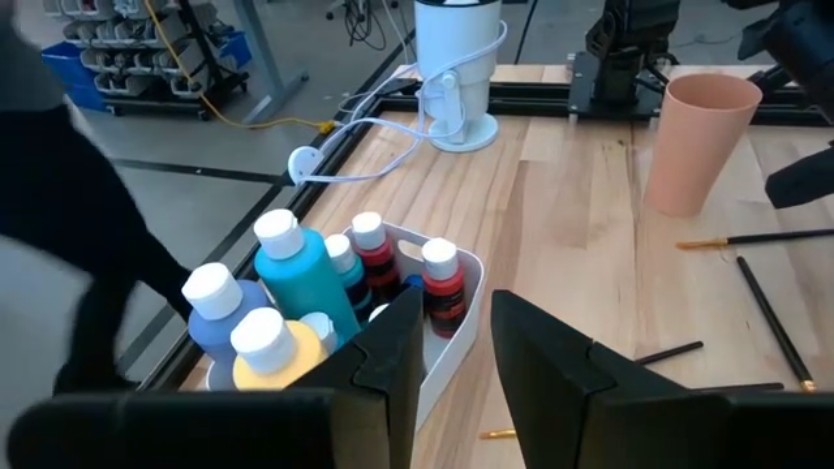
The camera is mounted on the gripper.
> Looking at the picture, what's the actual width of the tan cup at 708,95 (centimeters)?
~6.8 centimeters
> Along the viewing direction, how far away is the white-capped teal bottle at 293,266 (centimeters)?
~28.0 centimeters
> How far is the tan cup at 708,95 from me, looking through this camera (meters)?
~0.406 meters
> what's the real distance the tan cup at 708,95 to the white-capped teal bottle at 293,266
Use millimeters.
~416 millimeters
